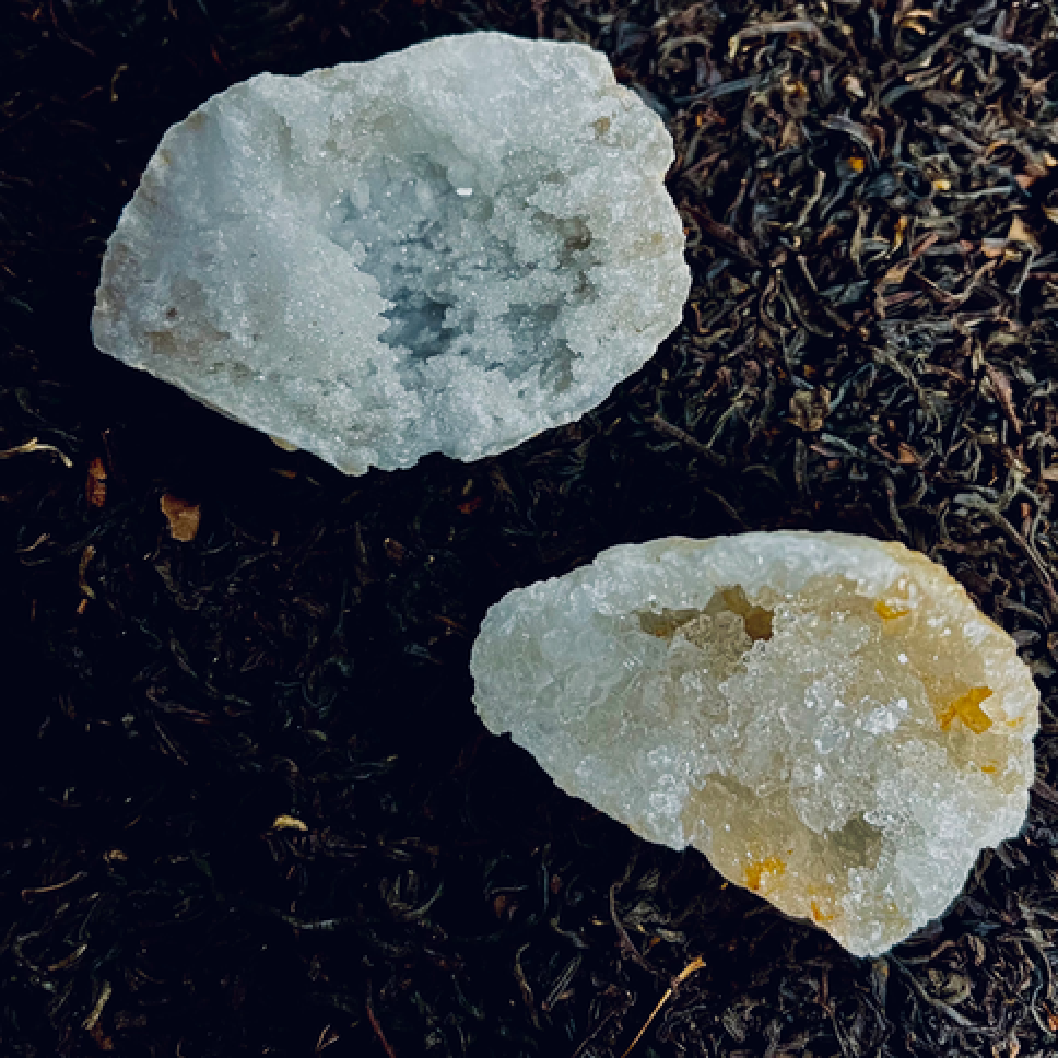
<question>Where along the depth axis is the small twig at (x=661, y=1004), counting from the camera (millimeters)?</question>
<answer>roughly 202 millimetres</answer>
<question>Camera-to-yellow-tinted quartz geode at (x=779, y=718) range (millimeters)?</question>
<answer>roughly 186 millimetres</answer>
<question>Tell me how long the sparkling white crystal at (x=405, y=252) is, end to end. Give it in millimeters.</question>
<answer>roughly 64 millimetres</answer>
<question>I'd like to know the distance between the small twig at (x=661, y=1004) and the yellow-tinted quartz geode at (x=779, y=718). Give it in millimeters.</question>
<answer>roughly 40 millimetres</answer>
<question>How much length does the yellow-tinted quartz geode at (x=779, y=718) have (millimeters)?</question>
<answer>roughly 61 millimetres</answer>
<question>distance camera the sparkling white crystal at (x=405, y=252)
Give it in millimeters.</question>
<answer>roughly 191 millimetres</answer>
